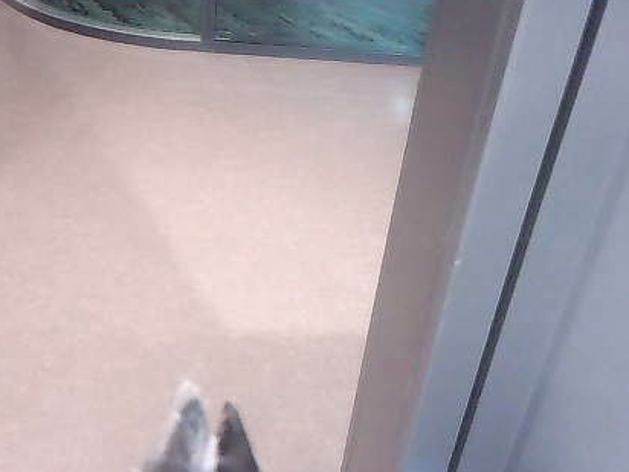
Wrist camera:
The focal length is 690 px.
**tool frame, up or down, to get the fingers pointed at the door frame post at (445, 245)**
Down

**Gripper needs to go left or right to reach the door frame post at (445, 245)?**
Right

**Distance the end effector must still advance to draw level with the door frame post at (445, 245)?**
17.1 cm

